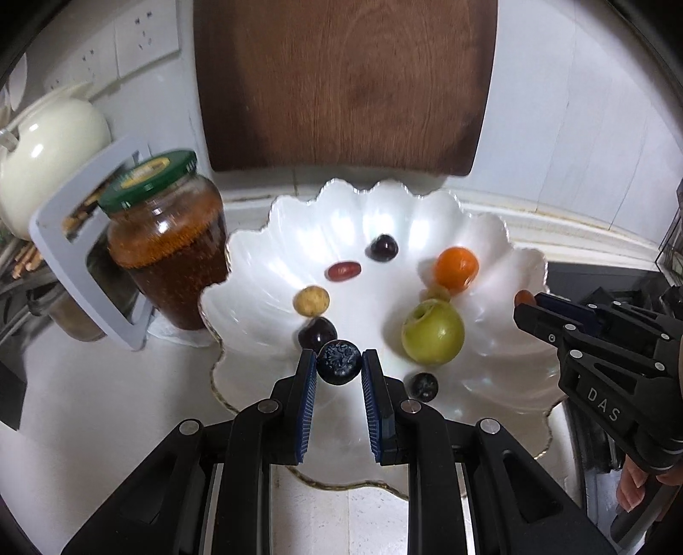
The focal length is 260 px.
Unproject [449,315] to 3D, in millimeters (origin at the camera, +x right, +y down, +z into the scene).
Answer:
(77, 18, 170)

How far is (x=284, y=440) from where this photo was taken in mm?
68

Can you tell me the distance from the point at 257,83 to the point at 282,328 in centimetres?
21.4

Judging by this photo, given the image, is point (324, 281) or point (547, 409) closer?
point (547, 409)

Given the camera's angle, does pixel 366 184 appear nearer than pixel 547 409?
No

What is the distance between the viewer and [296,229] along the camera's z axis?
23.9cm

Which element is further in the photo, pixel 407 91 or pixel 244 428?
pixel 407 91

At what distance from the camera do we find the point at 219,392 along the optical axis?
116 mm

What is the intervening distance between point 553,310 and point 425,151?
180 millimetres

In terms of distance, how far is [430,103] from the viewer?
0.180m

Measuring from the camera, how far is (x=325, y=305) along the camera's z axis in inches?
8.45

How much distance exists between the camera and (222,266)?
194 millimetres

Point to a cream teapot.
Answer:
(51, 149)

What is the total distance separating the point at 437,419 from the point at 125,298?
0.255 m

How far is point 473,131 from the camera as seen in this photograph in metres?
0.195

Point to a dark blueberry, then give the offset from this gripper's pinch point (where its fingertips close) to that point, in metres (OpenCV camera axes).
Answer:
(339, 363), offset (0.001, -0.001, -0.012)

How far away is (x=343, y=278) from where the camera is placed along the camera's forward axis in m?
0.247

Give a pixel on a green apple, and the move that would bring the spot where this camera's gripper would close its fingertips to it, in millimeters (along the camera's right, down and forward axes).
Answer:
(432, 331), offset (63, -7, 36)

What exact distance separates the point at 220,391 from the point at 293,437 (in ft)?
0.218

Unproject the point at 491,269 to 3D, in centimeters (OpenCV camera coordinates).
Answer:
(15.7, -2.1, 23.6)

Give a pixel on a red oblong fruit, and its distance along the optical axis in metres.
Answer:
(343, 271), 0.244 metres

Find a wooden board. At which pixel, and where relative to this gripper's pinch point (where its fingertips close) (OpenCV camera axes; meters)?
[345,86], offset (0.007, -0.208, 0.043)

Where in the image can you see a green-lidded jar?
[167, 238]
